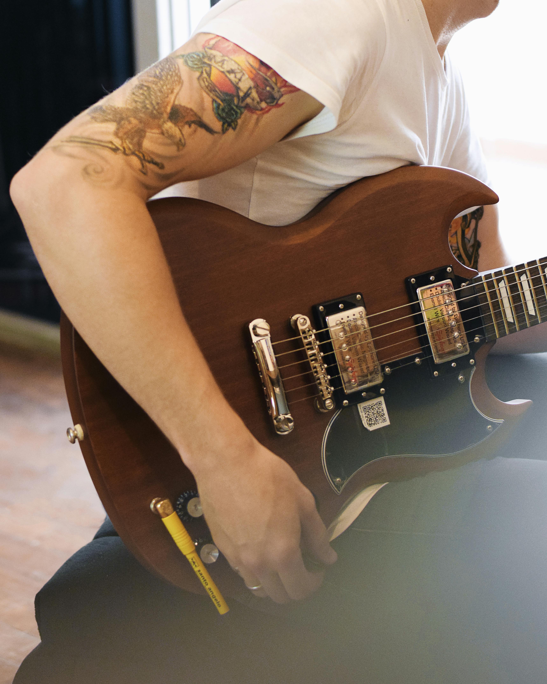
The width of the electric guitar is 0.28 meters.
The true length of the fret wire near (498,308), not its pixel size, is 0.06 meters.
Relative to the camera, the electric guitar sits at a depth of 0.74 meters.
